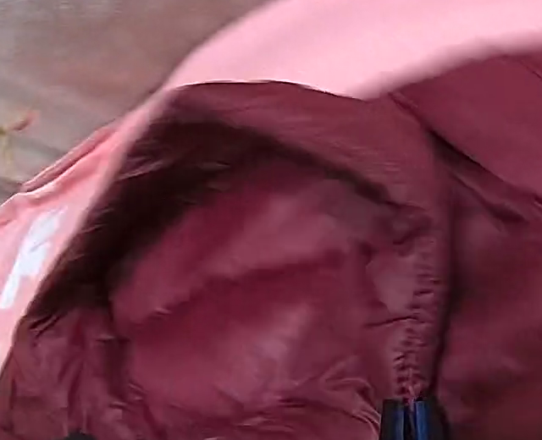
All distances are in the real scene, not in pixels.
Straight-line distance, the spot at pixel (129, 427) to the spot at pixel (153, 402): 0.019 m.
Straight-line distance, the spot at pixel (221, 365) to the spot at pixel (355, 357): 0.055 m.
Straight-line distance, the spot at pixel (536, 30) to the spot at pixel (45, 164): 0.466 m.
Along the camera's viewing axis, the spot at pixel (45, 164) is 0.502 m out.
Measured from the camera, the spot at pixel (69, 60) sits behind the spot at pixel (153, 402) by 0.171 m.
